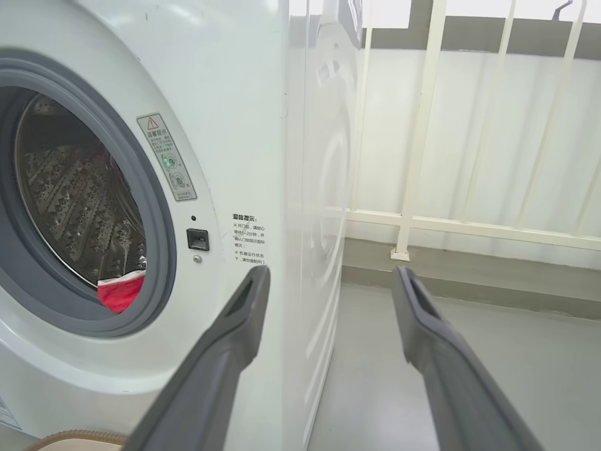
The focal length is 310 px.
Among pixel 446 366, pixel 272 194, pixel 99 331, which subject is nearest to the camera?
pixel 446 366

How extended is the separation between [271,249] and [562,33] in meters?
1.16

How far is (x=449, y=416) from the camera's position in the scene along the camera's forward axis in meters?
0.06

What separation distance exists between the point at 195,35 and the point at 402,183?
960 mm

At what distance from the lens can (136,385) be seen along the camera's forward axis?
406mm

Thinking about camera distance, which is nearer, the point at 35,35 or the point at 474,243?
the point at 35,35

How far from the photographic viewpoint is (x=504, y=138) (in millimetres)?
973

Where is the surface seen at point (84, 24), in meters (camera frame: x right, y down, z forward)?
(-0.185, -0.171, 0.261)

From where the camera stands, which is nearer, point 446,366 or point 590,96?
point 446,366

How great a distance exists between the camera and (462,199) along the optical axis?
1.07 meters

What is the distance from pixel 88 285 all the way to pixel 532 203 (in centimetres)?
127.7

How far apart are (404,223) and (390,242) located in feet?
0.48

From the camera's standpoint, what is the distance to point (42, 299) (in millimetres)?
432

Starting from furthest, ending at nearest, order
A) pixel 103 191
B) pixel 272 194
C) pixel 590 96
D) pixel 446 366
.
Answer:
pixel 590 96, pixel 103 191, pixel 272 194, pixel 446 366

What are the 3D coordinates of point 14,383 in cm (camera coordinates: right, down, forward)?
(-45.1, 24.9, 48.3)

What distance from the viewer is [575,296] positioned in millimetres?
960

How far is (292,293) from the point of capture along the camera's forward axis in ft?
1.02

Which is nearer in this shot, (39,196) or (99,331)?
(99,331)

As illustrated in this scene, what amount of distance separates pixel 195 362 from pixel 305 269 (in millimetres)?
278

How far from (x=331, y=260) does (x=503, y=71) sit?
895 mm

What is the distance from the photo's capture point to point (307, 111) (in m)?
0.28

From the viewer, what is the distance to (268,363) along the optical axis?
32.0 centimetres

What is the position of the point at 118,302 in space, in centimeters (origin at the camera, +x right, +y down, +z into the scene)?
(-24.6, 10.5, 42.3)
